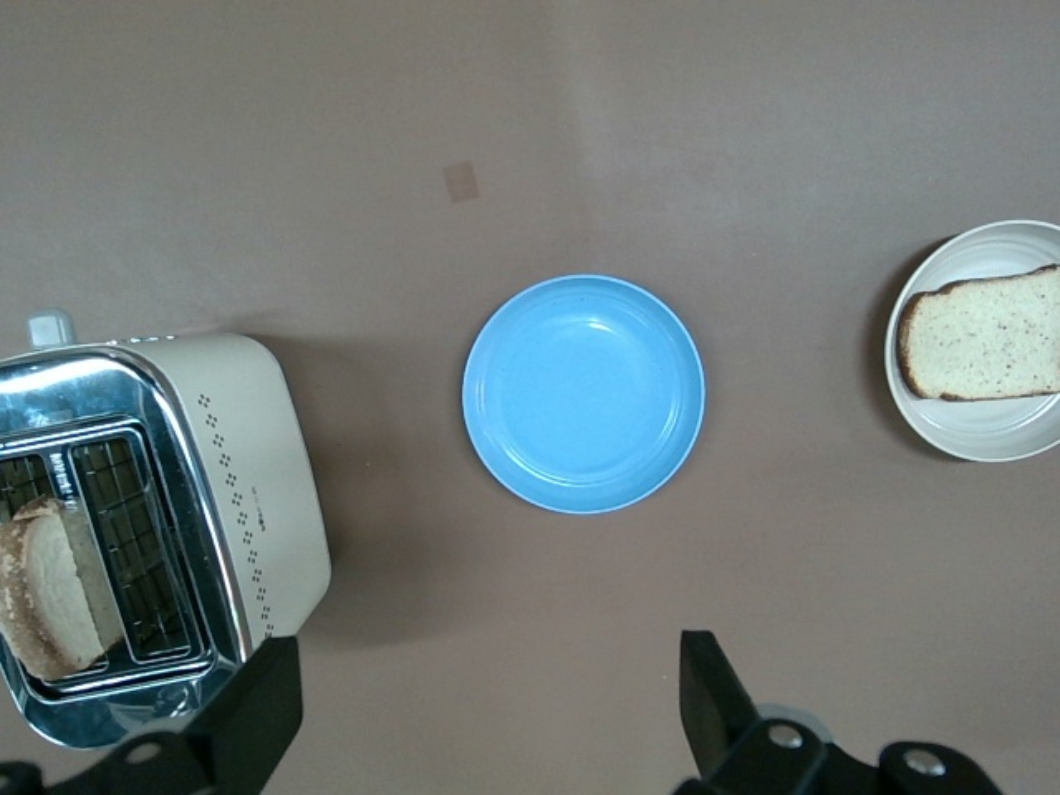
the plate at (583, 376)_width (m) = 0.200
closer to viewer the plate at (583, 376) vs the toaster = toaster
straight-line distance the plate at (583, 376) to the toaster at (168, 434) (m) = 0.309
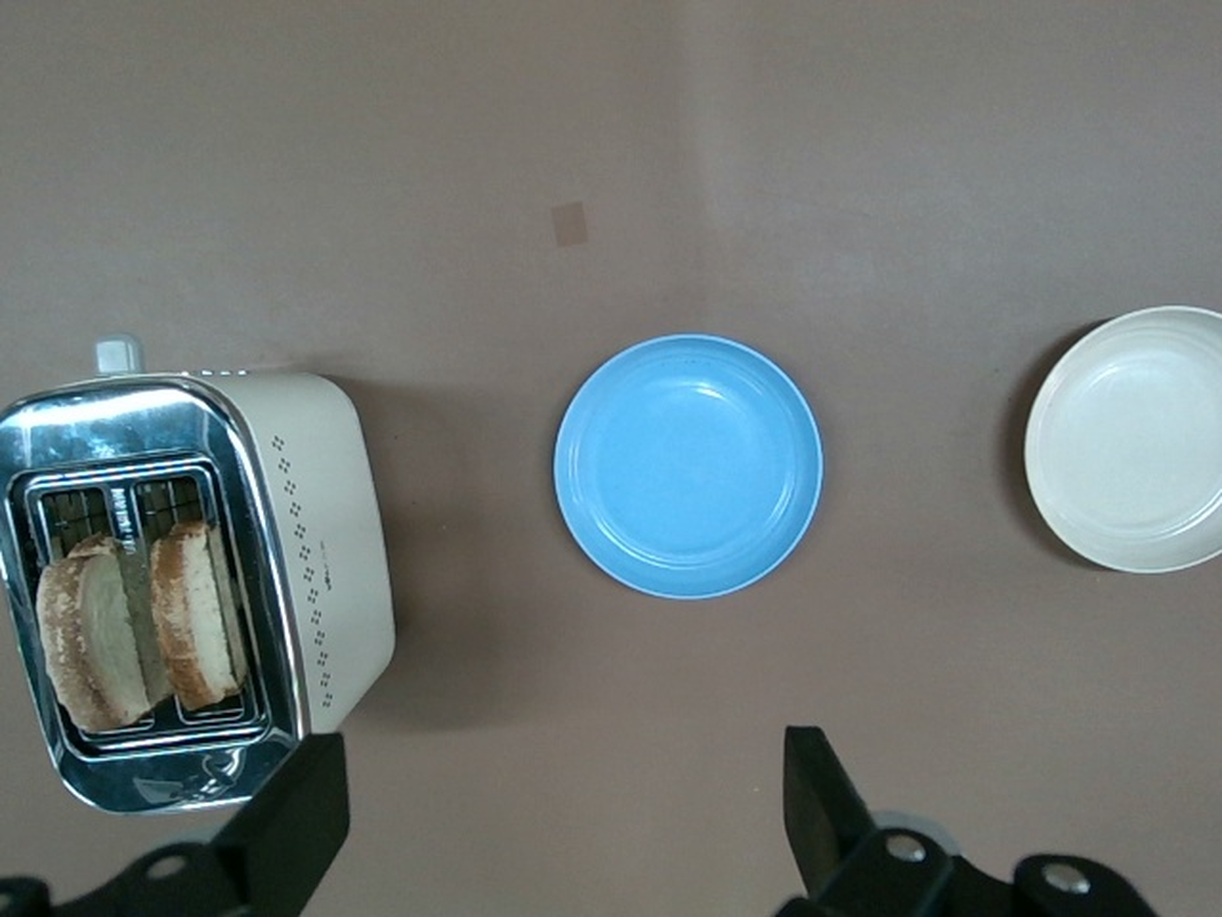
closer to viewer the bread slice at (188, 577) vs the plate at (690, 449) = bread slice
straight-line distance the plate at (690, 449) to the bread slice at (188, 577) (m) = 0.341
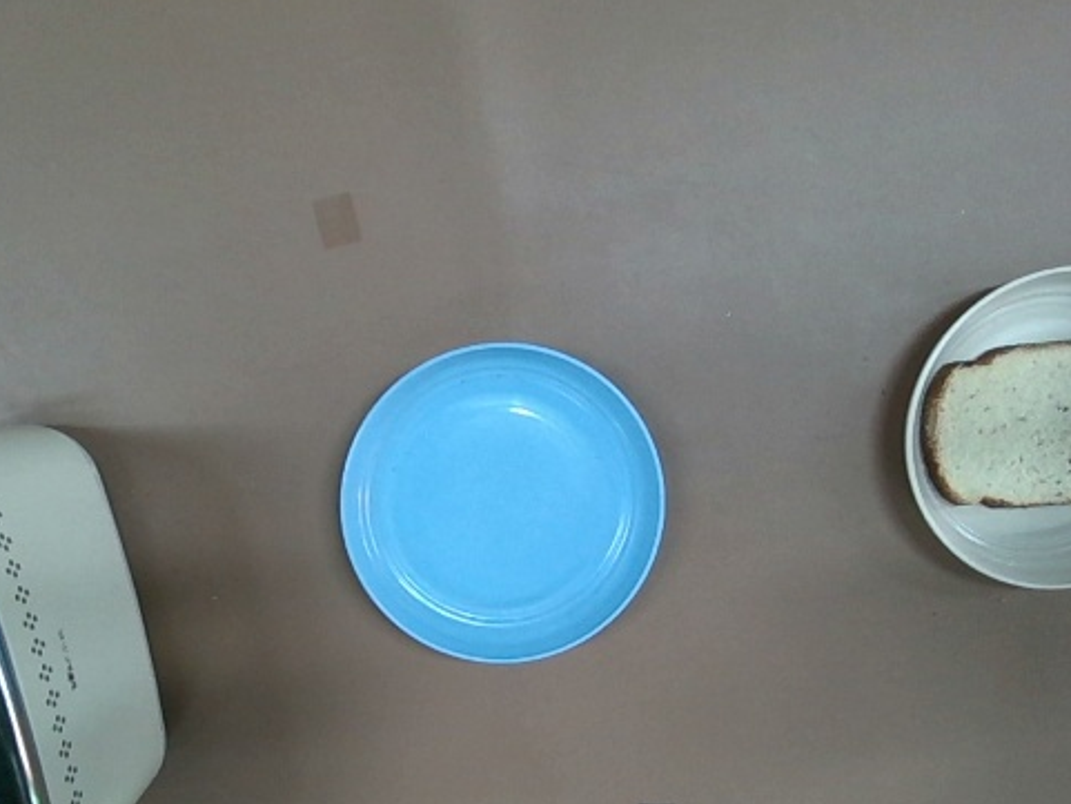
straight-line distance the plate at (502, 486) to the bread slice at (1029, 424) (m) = 0.329
